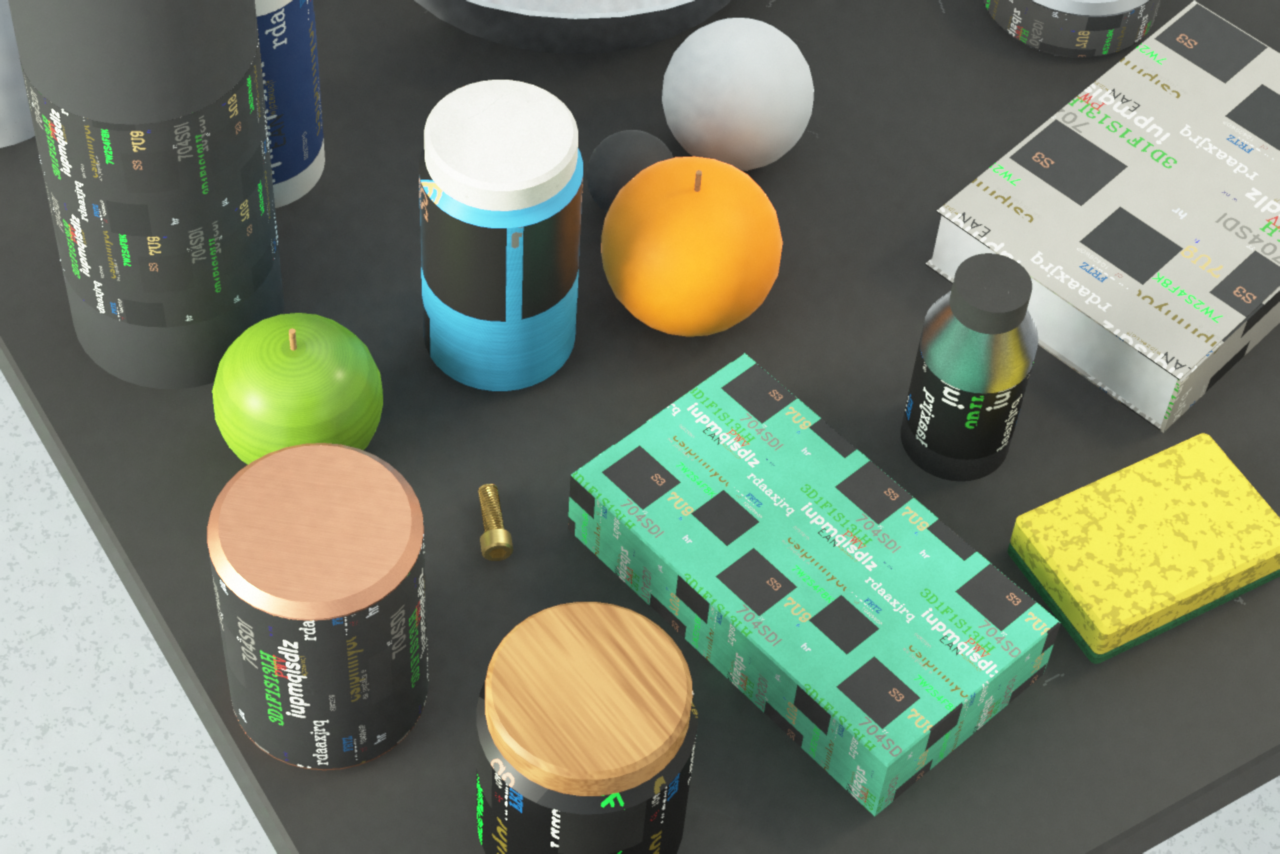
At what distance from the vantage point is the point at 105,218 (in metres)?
0.948

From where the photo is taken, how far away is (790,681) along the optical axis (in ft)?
3.007

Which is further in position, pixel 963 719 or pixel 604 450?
pixel 604 450

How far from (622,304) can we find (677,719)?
27.9cm

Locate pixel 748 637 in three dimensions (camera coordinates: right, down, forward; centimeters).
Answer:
(4.0, 7.8, 92.4)

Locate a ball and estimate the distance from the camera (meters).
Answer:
(738, 93), 1.068 meters

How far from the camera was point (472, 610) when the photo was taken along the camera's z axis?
97.0 cm

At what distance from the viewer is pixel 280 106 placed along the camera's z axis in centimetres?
104.5

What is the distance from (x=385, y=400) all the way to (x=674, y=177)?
5.91 inches

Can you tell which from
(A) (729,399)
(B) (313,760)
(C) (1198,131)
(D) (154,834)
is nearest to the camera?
(B) (313,760)

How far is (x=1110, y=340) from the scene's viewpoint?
1033 mm

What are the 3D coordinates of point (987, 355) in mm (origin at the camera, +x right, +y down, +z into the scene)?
(134, -27, 962)

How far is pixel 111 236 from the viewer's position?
37.62 inches

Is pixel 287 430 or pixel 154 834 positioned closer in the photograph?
pixel 287 430

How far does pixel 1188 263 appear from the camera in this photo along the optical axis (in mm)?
1051

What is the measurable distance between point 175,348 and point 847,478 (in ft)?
0.903

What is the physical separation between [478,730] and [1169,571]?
11.40 inches

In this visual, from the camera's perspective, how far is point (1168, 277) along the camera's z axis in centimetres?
104.6
